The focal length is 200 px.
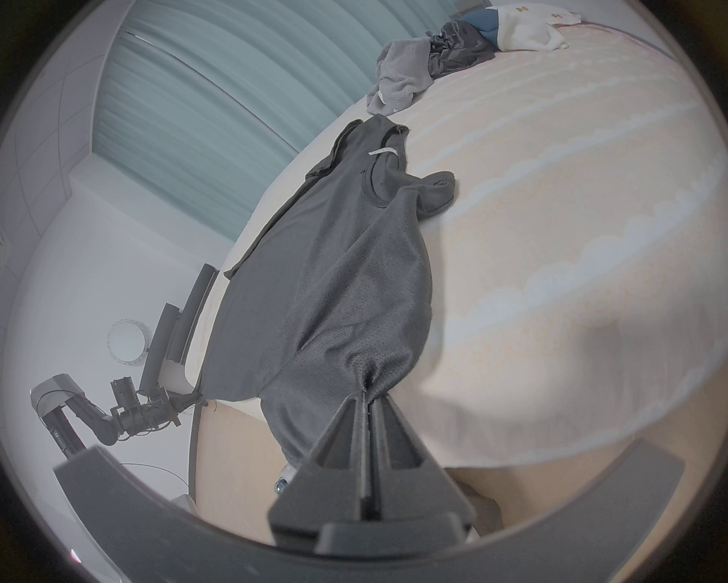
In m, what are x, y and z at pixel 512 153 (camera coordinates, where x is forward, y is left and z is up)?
(0.102, -0.108, 0.100)

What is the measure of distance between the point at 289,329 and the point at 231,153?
2042 mm

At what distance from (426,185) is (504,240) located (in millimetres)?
68

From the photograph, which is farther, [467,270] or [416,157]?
[416,157]

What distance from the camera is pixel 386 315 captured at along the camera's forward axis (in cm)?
10.7

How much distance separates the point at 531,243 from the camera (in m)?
0.077

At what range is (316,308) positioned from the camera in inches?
5.77

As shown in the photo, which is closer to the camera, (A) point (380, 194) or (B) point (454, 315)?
(B) point (454, 315)

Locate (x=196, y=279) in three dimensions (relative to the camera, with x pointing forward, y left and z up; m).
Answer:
(1.915, 2.000, 0.137)

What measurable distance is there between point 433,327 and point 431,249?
1.96 inches

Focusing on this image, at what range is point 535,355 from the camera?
61mm

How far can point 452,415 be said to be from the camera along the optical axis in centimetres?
7.4

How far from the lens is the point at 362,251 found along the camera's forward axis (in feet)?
0.453

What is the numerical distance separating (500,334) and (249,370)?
0.260 metres

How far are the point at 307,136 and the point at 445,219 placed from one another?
169.3 cm

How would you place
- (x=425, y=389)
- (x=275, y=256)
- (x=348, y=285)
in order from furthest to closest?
(x=275, y=256) → (x=348, y=285) → (x=425, y=389)

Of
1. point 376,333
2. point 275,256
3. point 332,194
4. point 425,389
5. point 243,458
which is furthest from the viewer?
point 243,458

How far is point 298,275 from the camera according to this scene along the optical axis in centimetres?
21.7

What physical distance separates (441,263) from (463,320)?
37 millimetres

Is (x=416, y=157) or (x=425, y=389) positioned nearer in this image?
(x=425, y=389)

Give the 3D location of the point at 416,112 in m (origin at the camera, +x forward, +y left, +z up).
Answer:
(0.238, -0.086, 0.283)

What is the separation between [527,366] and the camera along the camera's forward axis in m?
0.062

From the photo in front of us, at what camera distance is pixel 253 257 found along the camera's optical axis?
0.431m
